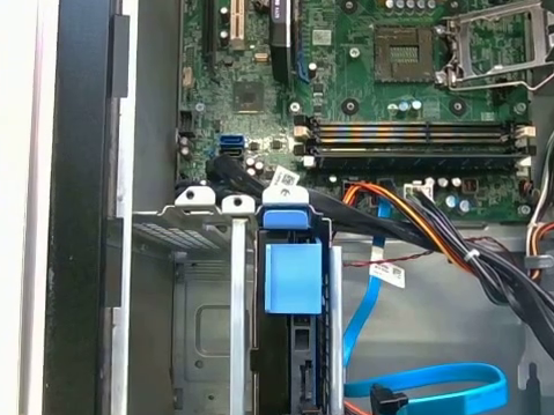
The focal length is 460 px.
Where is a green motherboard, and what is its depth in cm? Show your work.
Location: (369, 54)
Edge pixels: (181, 99), (526, 99)
Size in the image = 526 - 181 = 345 px
True size ≈ 24.1 cm
Distance = focal length · true size / size in the image = 460 · 24.1 / 345 = 32.1 cm
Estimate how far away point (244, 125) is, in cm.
31.9
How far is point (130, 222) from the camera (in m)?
0.16
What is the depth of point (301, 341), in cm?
17.5
